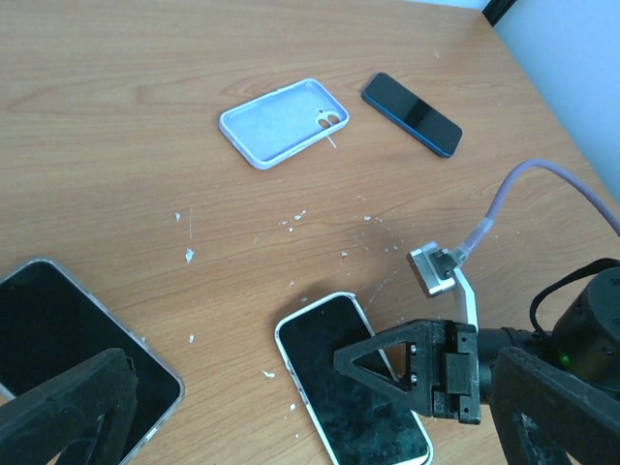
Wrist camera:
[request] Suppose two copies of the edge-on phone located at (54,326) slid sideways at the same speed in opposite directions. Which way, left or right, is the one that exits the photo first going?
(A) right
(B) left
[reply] (B)
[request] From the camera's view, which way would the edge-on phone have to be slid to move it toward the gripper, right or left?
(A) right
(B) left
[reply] (A)
